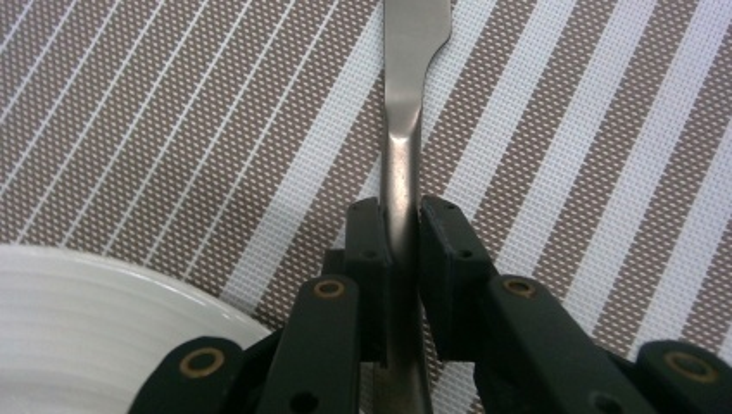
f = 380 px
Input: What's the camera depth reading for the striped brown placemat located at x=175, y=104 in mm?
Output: About 114 mm.
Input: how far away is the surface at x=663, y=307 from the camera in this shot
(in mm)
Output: The camera is 108 mm from the surface at x=663, y=307.
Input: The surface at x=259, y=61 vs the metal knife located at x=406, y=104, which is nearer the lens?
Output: It looks like the metal knife located at x=406, y=104 is nearer.
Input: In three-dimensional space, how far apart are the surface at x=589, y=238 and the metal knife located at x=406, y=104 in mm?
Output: I get 67 mm.
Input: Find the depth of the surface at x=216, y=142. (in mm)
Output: Maybe 113 mm.
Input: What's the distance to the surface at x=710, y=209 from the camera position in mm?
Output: Approximately 111 mm.
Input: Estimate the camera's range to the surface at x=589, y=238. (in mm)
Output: Approximately 109 mm.
